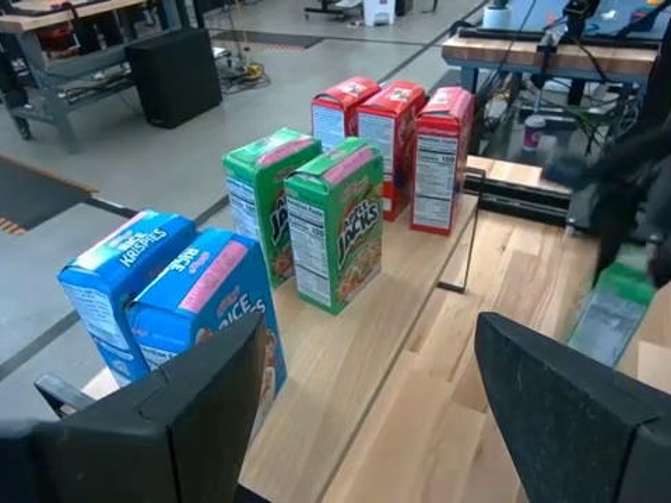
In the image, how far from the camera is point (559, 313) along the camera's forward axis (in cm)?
56.5

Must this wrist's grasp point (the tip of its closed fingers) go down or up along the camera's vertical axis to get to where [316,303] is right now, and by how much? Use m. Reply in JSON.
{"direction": "down", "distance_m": 0.025}

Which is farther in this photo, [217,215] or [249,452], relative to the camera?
[217,215]

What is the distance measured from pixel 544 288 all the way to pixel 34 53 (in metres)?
3.33

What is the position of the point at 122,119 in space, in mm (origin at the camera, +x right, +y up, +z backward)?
(-1712, 1061, -3623)

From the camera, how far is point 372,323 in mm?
371

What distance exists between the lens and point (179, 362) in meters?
0.08

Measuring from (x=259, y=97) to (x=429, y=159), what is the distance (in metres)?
3.73

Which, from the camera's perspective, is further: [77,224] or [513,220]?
[77,224]

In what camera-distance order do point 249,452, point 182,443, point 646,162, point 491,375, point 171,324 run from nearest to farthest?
point 182,443 < point 491,375 < point 171,324 < point 249,452 < point 646,162

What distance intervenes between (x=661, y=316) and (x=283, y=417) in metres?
0.50

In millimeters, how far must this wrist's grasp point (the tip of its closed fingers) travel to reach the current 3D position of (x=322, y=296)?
267

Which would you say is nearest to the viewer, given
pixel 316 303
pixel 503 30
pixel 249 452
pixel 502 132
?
pixel 249 452

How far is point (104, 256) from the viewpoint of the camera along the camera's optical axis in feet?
0.82

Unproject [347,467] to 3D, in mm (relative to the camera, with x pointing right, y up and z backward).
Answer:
(11, -204, -424)

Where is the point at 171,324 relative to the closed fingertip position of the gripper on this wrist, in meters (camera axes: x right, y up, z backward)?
(-0.089, -0.015, -0.107)

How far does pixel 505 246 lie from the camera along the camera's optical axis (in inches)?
26.78

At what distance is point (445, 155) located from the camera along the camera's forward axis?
40.7 centimetres

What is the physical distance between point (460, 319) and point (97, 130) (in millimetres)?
3649

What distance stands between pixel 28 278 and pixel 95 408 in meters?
2.43

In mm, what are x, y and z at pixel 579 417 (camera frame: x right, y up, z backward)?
(37, -25, -68)

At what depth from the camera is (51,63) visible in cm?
304.5

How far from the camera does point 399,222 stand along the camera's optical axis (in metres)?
0.48

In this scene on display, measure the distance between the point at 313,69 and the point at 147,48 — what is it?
172.1 centimetres

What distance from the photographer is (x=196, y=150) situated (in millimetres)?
3084

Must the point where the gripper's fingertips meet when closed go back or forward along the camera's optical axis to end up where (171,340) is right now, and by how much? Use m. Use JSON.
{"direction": "forward", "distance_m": 0.110}

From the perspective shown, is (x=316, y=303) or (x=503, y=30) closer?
(x=316, y=303)
